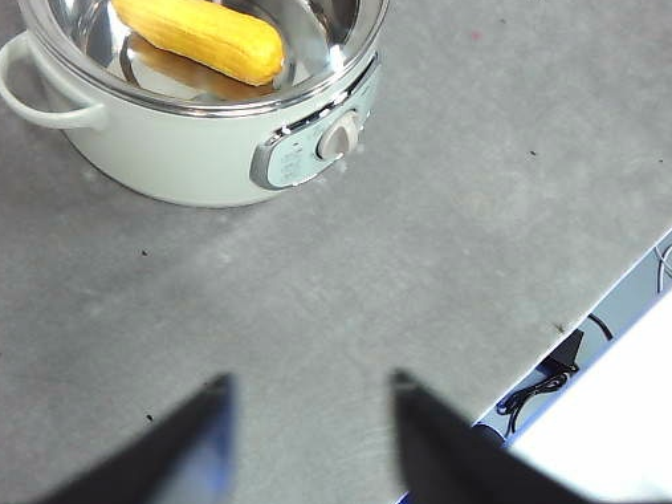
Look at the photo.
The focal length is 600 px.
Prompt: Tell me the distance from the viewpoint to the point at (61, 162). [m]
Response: 0.467 m

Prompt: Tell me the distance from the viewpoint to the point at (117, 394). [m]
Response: 0.407 m

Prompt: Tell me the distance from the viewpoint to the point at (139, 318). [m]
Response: 0.430 m

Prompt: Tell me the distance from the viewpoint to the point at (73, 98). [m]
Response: 0.360 m

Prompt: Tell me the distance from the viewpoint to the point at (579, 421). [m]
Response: 0.456 m

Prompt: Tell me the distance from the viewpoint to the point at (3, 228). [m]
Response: 0.438 m

